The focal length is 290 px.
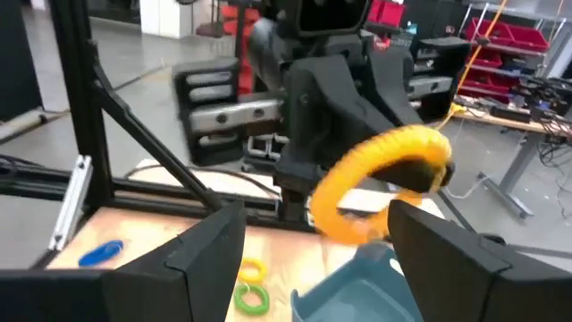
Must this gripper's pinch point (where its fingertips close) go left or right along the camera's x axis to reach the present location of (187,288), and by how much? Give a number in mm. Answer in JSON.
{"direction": "left", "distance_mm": 31}

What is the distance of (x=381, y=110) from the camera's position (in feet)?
0.468

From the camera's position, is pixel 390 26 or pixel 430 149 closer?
pixel 430 149

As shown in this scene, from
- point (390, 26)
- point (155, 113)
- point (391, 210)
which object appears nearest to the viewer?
point (391, 210)

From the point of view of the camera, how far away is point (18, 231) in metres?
1.597

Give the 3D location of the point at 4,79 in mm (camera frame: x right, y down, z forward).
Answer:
(-2216, -649, 2229)

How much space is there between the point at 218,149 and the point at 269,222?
1.352ft

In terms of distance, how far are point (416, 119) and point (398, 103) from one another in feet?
0.040

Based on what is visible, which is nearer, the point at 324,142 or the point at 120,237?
the point at 324,142

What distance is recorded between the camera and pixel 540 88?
94.83 inches

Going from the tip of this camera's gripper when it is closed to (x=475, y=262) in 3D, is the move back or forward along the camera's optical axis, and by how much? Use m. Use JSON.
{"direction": "back", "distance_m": 0.047}

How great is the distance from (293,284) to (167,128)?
2531 millimetres

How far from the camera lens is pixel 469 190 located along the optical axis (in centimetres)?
256.5

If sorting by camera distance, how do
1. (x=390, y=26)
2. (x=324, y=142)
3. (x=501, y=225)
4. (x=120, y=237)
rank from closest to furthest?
(x=324, y=142) < (x=120, y=237) < (x=390, y=26) < (x=501, y=225)

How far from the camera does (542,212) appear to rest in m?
2.466

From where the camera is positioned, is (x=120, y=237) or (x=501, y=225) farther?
(x=501, y=225)

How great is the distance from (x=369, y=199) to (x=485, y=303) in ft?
2.165

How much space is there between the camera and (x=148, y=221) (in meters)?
0.521

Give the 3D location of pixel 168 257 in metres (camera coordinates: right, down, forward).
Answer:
(-0.026, 0.021, 0.063)

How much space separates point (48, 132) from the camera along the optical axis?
2.319 metres

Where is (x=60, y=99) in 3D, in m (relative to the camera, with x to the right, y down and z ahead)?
(-2.159, -0.594, 2.703)

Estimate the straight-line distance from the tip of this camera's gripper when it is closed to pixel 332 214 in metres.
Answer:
0.010

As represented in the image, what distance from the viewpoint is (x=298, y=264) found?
49.4 centimetres

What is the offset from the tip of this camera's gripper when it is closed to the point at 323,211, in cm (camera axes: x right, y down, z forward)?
(0.4, 0.1, 0.5)

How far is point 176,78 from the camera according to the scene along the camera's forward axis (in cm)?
13.8

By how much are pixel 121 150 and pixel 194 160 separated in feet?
8.026

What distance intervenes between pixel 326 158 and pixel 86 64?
426 millimetres
